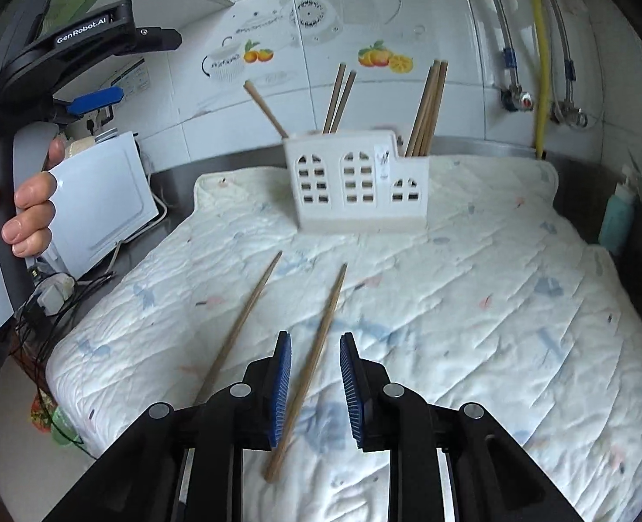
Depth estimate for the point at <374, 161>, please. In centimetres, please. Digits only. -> 31.8
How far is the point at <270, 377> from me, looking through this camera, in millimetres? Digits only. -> 82
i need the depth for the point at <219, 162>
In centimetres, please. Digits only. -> 55.4
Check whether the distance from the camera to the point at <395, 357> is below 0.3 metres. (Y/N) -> Y
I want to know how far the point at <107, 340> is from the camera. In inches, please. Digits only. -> 9.6
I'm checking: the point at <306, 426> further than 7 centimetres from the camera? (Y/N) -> Y
